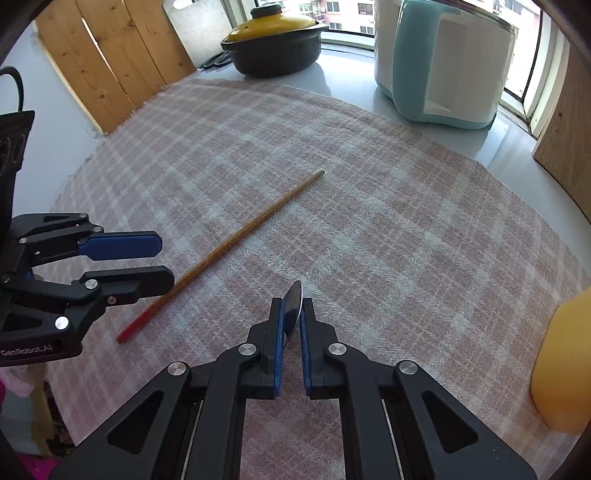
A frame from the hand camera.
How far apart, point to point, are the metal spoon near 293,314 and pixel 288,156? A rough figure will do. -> About 14 cm apart.
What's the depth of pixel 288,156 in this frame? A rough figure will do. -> About 19 cm.
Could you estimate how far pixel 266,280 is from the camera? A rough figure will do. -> Roughly 15 cm.
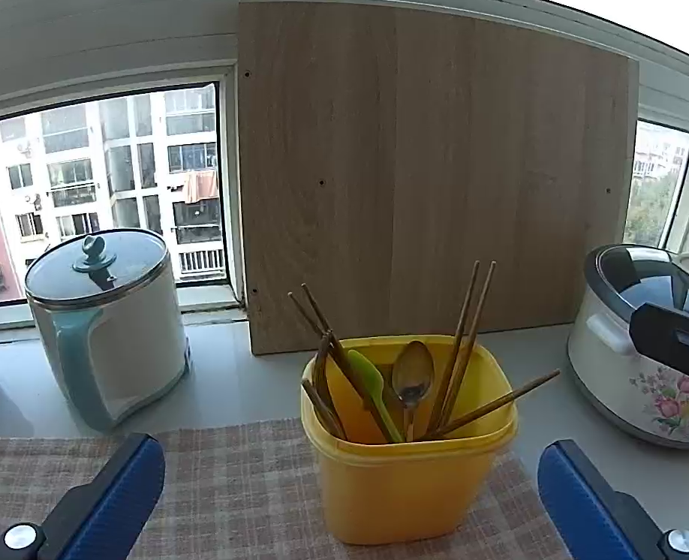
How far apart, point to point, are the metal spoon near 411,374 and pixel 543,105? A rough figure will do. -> About 39 cm apart.
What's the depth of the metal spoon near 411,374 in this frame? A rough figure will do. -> About 36 cm.
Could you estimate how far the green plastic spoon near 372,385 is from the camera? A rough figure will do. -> Roughly 35 cm.
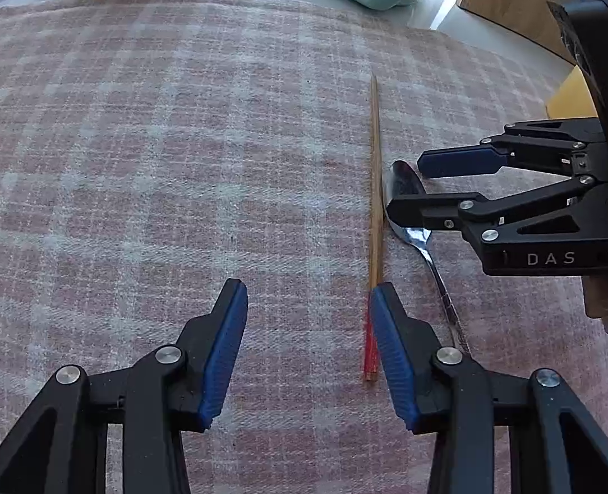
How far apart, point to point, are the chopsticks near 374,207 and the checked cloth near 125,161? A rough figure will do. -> About 15 cm apart.
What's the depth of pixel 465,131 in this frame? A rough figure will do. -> About 25 cm.
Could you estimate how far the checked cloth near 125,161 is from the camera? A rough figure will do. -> Roughly 18 cm.
